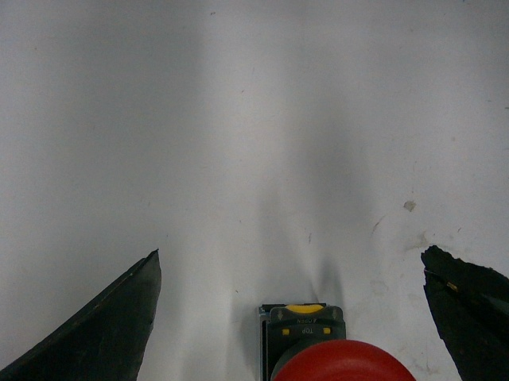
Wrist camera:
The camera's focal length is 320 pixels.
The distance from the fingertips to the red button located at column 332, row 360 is 2.8 centimeters.
